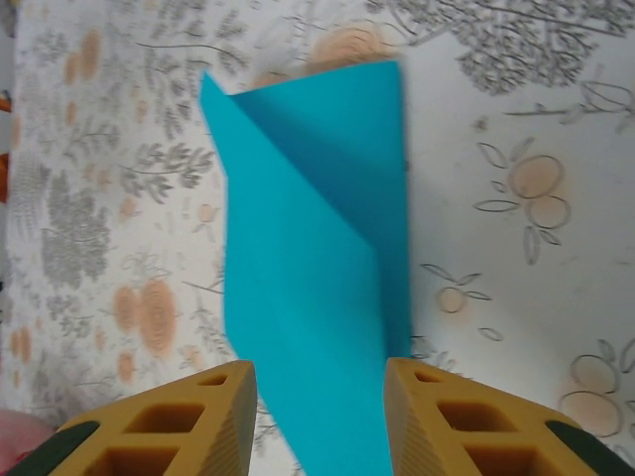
Operator: Is the plane seen at (308, 258) in front of pixel (101, 73), as seen from the camera? Format: JSON
Robot: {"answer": true}
Operator: So which is further, pixel (571, 344) or pixel (169, 308)? Format: JSON
Robot: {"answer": "pixel (169, 308)"}
Operator: Calculate the distance from pixel (317, 416) to the plane seen at (308, 258). (in centimetres) Format: JSON
Robot: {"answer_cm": 6.4}
Operator: Tell me the distance from the viewpoint to pixel (540, 155). (in centimetres) Format: JSON
Robot: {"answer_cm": 10.4}
